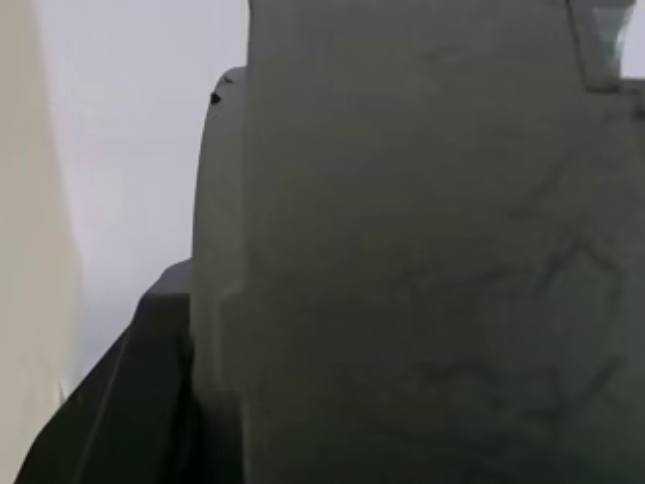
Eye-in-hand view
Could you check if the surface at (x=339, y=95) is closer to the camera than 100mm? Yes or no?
yes
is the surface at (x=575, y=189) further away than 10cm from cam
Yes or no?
no
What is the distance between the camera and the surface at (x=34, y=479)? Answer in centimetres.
about 6.5cm
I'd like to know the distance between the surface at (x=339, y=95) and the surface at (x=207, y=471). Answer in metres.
about 0.035m
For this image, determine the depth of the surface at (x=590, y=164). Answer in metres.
about 0.063m
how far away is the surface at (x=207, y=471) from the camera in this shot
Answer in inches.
about 2.7in
